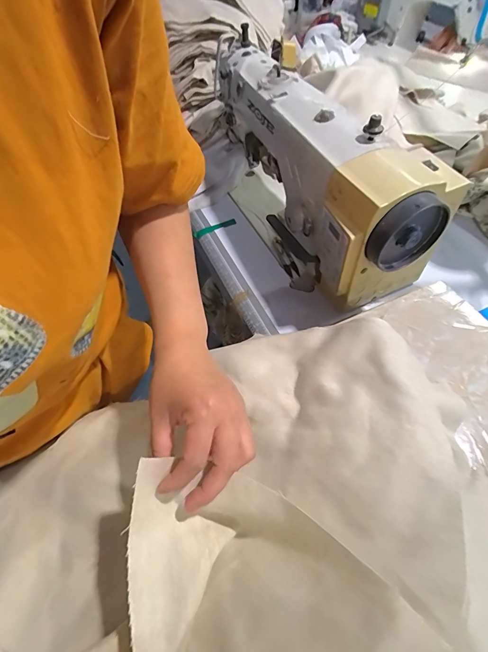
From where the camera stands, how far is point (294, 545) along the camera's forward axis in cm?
25.9

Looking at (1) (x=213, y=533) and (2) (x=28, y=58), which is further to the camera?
(1) (x=213, y=533)

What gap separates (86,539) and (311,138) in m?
0.54

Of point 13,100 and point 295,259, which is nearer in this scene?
point 13,100

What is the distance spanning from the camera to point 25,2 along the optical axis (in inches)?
5.59

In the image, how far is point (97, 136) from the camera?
0.19 meters

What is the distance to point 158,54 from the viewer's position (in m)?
0.22

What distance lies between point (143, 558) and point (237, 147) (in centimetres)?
81.0

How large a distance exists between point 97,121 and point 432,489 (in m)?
0.35

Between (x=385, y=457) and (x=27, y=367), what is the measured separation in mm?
280

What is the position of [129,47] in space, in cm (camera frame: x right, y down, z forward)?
(-6.6, -16.0, 18.9)

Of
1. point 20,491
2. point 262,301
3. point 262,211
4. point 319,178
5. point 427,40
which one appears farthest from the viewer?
point 427,40

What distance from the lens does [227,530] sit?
27.9 cm

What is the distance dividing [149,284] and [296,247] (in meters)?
0.31

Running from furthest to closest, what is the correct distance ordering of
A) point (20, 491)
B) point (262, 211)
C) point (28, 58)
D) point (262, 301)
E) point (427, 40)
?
point (427, 40)
point (262, 211)
point (262, 301)
point (20, 491)
point (28, 58)

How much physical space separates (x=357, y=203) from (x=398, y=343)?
175 mm

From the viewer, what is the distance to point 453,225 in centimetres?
63.6

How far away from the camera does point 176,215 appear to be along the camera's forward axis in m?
0.33

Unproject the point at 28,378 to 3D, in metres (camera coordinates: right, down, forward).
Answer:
(-0.142, 0.035, 0.216)

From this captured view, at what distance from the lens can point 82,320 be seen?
228 millimetres

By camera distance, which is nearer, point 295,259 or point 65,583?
point 65,583

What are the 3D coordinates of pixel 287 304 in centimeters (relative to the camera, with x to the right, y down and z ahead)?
(7.3, -3.6, 55.4)

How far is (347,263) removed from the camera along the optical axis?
0.43 meters
